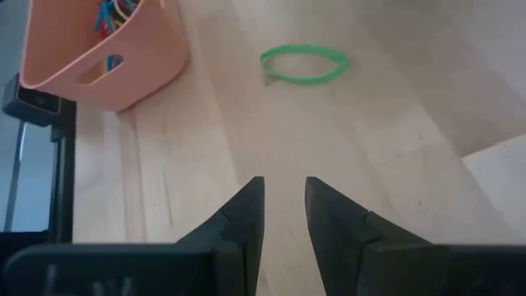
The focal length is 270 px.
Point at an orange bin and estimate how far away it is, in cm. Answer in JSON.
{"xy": [66, 54], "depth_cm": 29.0}
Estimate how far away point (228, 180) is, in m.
0.21
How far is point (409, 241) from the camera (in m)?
0.06
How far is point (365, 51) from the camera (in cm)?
20.5
